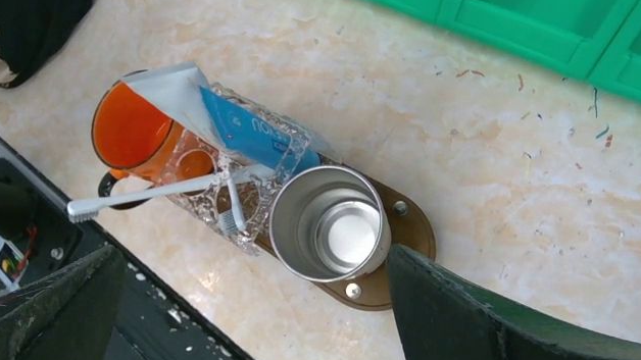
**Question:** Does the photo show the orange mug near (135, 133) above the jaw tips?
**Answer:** Yes

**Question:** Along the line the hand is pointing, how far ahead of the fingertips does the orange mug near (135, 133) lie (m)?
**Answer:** 0.237 meters

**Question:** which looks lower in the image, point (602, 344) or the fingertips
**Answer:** Point (602, 344)

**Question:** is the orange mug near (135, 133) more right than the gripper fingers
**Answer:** No

